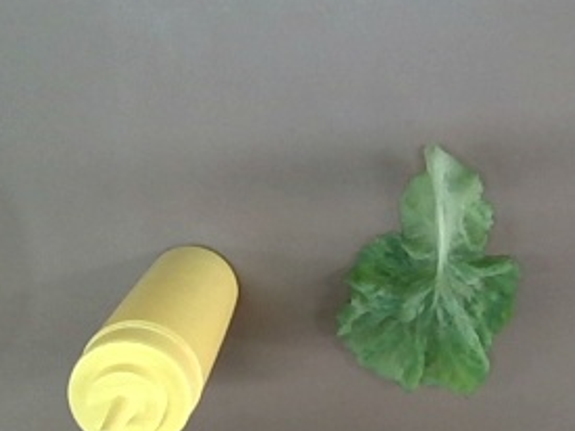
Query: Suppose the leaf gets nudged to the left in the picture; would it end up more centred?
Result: yes
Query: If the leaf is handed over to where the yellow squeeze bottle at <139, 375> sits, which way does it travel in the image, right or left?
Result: left
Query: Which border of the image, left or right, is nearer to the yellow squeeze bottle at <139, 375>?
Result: left
